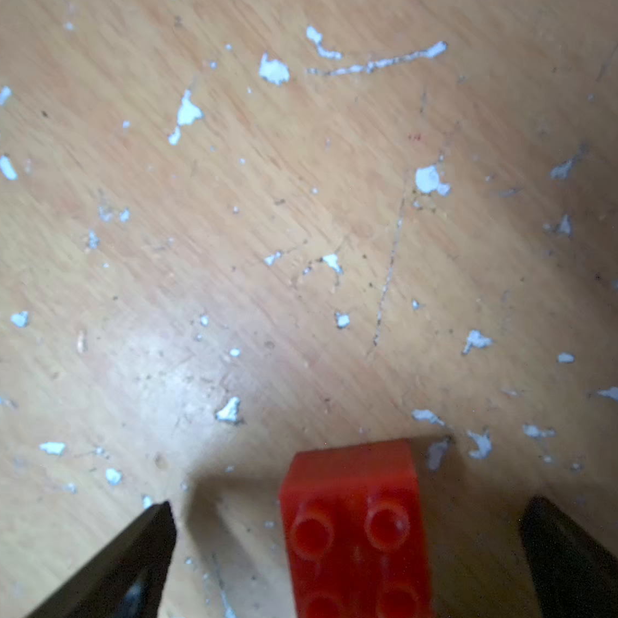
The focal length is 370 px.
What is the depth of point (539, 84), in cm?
9.3
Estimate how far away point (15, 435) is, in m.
0.11
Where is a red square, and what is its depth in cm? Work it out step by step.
Location: (356, 541)
Endpoints: (286, 548), (423, 530)
Span in pixels = sqrt((423 - 286)^2 + (548 - 530)^2) = 138 px
Real span: about 2.9 cm
Depth = focal length * real span / span in pixels = 370 * 2.9 / 138 = 7.8 cm
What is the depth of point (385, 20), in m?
0.10
